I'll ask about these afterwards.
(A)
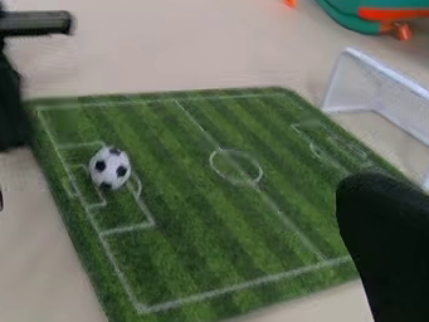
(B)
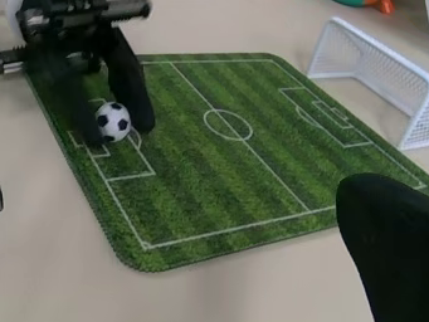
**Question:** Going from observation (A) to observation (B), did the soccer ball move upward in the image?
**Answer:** yes

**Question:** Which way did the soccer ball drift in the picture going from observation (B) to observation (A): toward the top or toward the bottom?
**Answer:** toward the bottom

